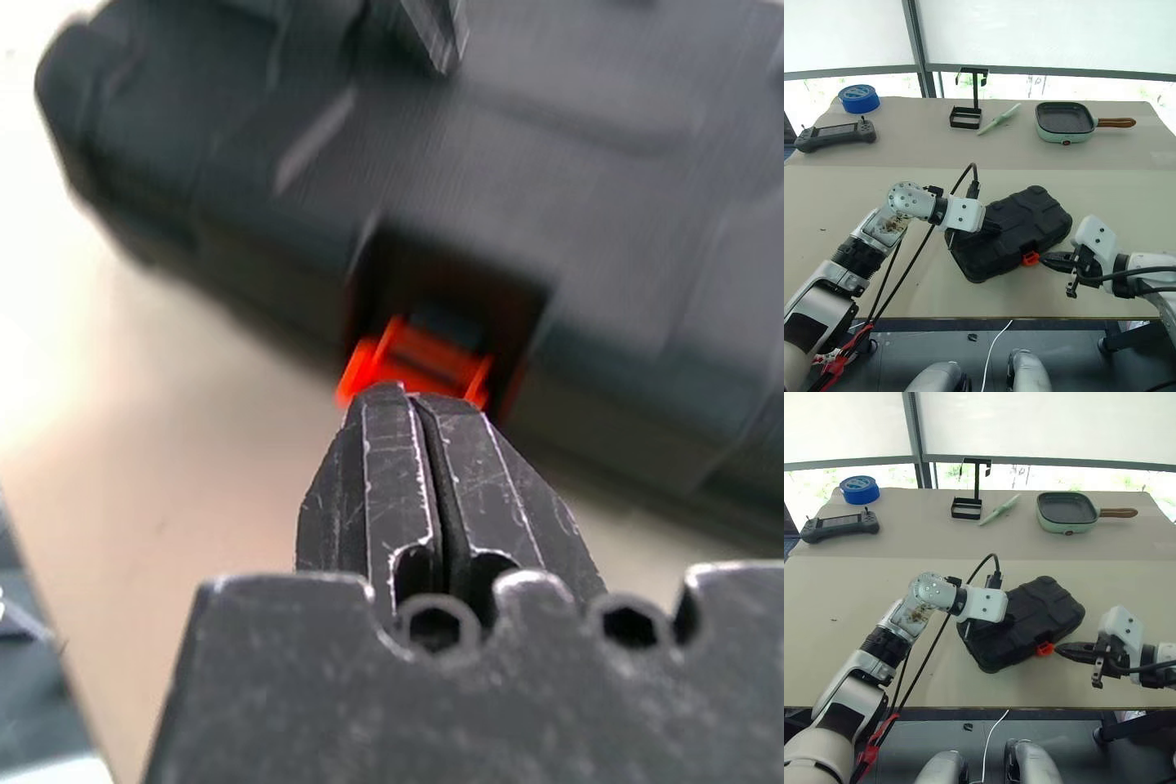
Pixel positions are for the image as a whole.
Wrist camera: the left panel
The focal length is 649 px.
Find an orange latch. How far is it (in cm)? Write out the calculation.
Location: (413, 354)
Edges: (349, 361), (491, 365)
Size in pixels = sqrt((491 - 349)**2 + (365 - 361)**2) = 142 px
Real size ~ 2.8 cm
Depth = focal length * real size / size in pixels = 649 * 2.8 / 142 = 12.8 cm
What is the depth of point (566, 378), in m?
0.120
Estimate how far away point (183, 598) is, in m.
0.153
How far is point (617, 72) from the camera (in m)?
0.148
